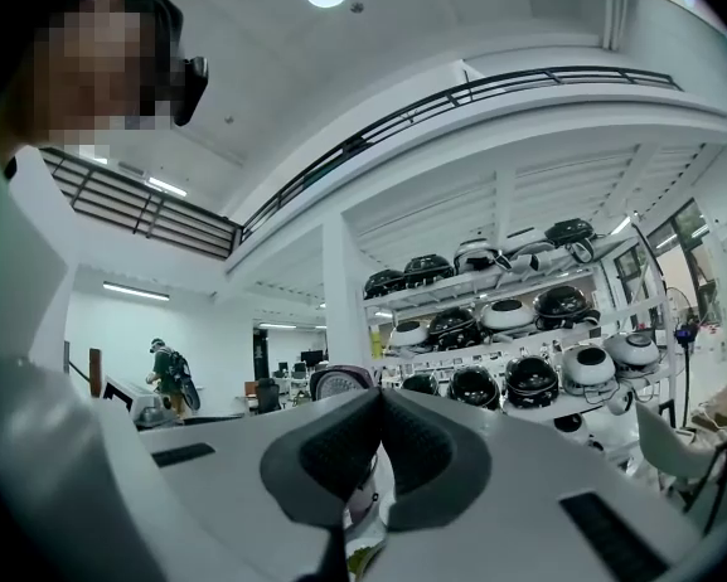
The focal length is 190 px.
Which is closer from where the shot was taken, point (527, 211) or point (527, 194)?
point (527, 194)

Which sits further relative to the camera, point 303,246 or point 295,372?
point 295,372

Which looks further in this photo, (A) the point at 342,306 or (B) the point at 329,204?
(B) the point at 329,204

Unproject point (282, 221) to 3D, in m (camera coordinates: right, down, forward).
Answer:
(-0.881, -0.758, 1.957)

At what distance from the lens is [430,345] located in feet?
3.92

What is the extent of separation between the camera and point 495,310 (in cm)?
95.4

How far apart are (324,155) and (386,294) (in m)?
2.22

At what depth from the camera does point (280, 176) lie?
385.7cm

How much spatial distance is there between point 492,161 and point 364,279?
54.36 inches

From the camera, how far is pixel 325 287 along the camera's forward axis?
4.835 ft

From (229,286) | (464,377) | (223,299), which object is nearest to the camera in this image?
(464,377)

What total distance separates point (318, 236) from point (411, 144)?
118.0 centimetres

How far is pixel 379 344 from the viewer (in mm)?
1307

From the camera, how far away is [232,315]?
4012 mm

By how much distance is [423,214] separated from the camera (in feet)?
6.81

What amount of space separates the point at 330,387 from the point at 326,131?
4.42m

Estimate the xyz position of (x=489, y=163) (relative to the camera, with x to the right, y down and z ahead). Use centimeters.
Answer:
(91.3, -96.7, 109.5)

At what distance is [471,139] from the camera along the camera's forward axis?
1.04m

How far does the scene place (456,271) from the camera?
117.8cm

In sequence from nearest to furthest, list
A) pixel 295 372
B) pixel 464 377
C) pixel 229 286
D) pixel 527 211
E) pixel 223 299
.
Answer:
pixel 464 377
pixel 527 211
pixel 229 286
pixel 223 299
pixel 295 372

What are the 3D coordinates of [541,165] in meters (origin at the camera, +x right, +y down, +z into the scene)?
(1.724, -1.279, 1.238)

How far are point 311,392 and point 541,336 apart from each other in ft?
3.71

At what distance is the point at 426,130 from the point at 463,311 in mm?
1361
